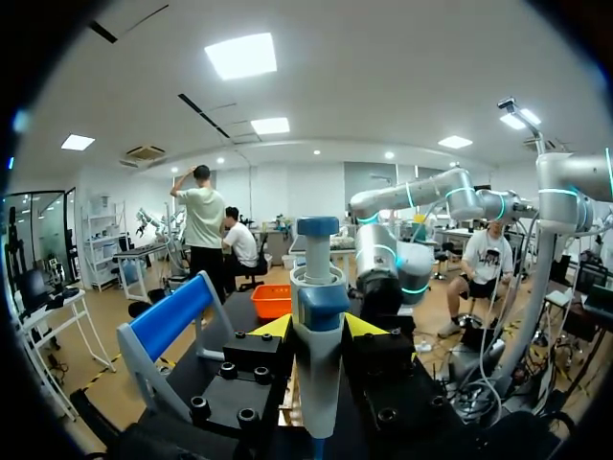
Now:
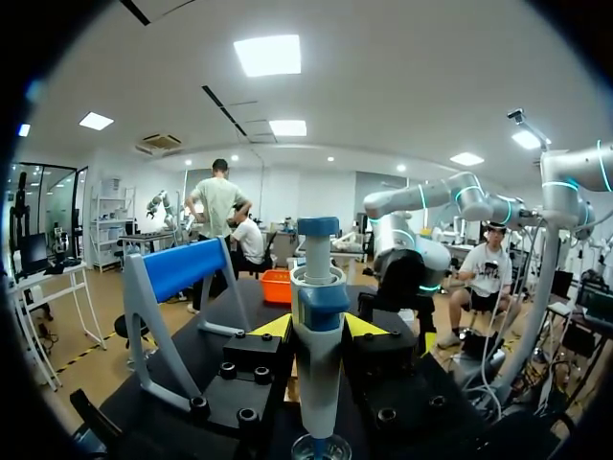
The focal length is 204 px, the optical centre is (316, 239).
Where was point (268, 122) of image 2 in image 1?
[250, 122]
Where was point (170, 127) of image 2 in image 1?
[152, 139]
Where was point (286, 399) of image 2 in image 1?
[283, 422]
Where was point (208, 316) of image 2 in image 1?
[205, 342]
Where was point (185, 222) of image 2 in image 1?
[177, 230]
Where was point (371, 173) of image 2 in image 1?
[359, 163]
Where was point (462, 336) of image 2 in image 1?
[462, 324]
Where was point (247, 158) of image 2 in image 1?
[233, 159]
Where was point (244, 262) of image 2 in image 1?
[239, 266]
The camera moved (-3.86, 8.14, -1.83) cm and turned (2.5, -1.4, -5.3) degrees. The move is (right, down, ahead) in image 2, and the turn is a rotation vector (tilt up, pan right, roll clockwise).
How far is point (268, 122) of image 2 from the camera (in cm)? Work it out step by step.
Match in image 1: (250, 122)
Lens distortion: too large to triangulate
Estimated depth ≈ 286.3 cm
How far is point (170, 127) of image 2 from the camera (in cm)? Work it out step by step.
Match in image 1: (152, 139)
Lens distortion: too large to triangulate
Estimated depth ≈ 245.2 cm
